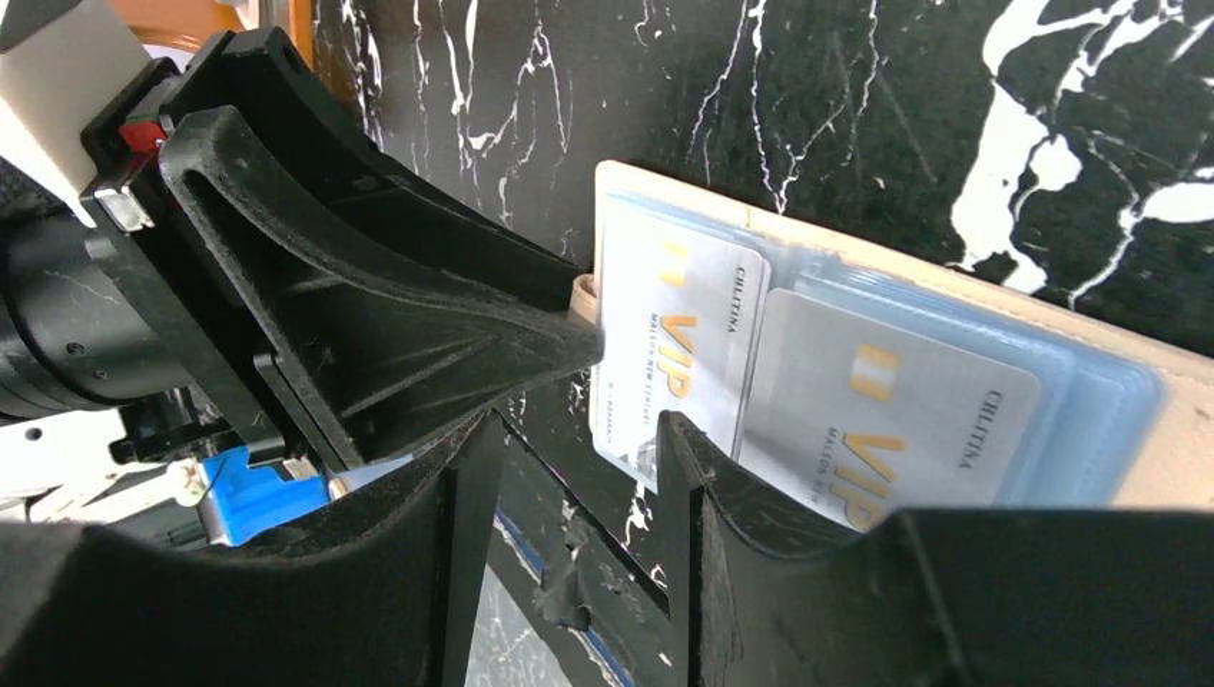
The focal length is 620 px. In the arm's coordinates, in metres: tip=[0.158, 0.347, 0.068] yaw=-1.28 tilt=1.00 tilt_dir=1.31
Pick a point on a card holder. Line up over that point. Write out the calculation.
Card holder: pixel (1118, 432)
Where the gripper would land: (695, 376)
Offset right in the picture ≈ 0.090 m
Offset up in the picture ≈ 0.023 m, ignoring height (the point only appears below the landing spot because of the viewpoint)
Picture right, in the arm's axes = (cos(yaw), sin(yaw)) = (cos(-1.28), sin(-1.28)) = (0.287, -0.958)
Picture up, in the arm's axes = (-sin(yaw), cos(yaw)) = (0.958, 0.287)
Move = offset right × picture right + offset up × picture up = 0.090 × (0.287, -0.958) + 0.023 × (0.958, 0.287) = (0.048, -0.080) m
Target = tip + move = (0.158, 0.347) + (0.048, -0.080) = (0.206, 0.267) m
Length of the move = √(0.048² + (-0.080)²) = 0.093 m
Lined up before the move (within 0.02 m)? 0.093 ≥ 0.02, so no
